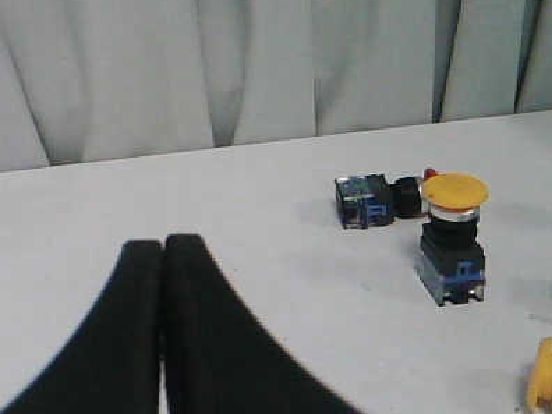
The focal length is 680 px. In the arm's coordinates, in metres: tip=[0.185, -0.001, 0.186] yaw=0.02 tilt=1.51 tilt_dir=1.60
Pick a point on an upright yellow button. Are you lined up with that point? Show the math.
Upright yellow button: at (455, 239)
Spot straight below the gripper: (176, 313)
Error right in the image ≈ 0.162 m
Error up in the image ≈ 0.250 m
Image right, in the arm's axes = (cos(yaw), sin(yaw)) = (cos(0.02), sin(0.02)) = (1.000, 0.020)
Image up, in the arm's axes = (-sin(yaw), cos(yaw)) = (-0.020, 1.000)
Move = error right × image right + error up × image up = 0.162 × (1.000, 0.020) + 0.250 × (-0.020, 1.000) = (0.157, 0.253) m
Goal = tip + move = (0.185, -0.001) + (0.157, 0.253) = (0.342, 0.252) m
Length of the move = √(0.157² + 0.253²) = 0.298 m
Lined up (within 0.02 m)? 0.298 ≥ 0.02, so no
